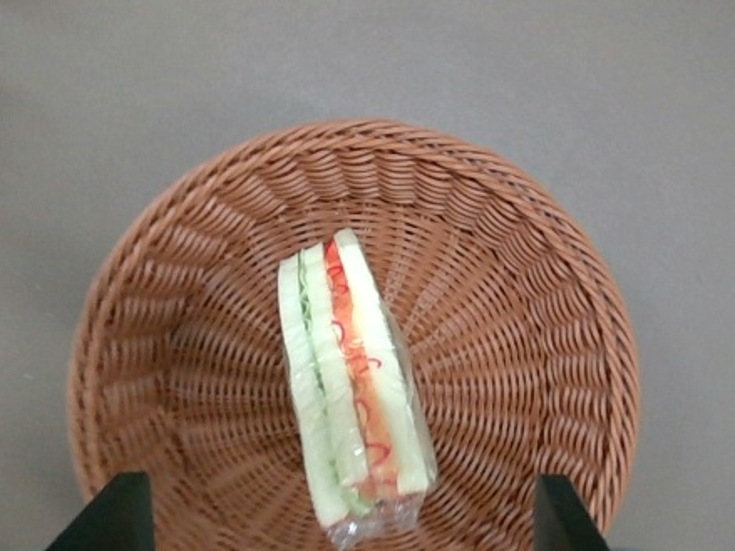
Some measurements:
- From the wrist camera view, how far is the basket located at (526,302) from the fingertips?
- 23.4 cm
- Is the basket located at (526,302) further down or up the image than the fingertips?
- up
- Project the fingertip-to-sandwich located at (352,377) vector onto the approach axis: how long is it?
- 12.1 cm
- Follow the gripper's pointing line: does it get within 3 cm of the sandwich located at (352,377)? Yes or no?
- yes
